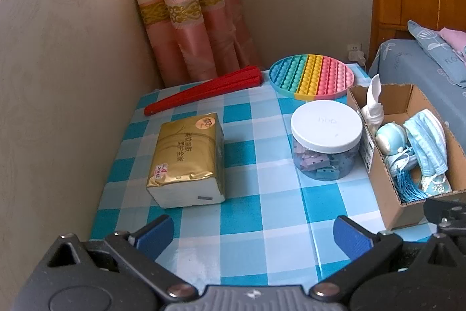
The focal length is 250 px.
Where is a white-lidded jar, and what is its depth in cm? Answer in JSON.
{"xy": [325, 128], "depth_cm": 32.4}
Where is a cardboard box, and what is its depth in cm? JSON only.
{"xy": [401, 101], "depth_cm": 40.0}
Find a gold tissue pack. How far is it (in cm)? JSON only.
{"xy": [185, 176], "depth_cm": 31.0}
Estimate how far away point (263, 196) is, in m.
0.349
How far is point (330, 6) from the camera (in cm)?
105.9
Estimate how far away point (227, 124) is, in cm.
47.2
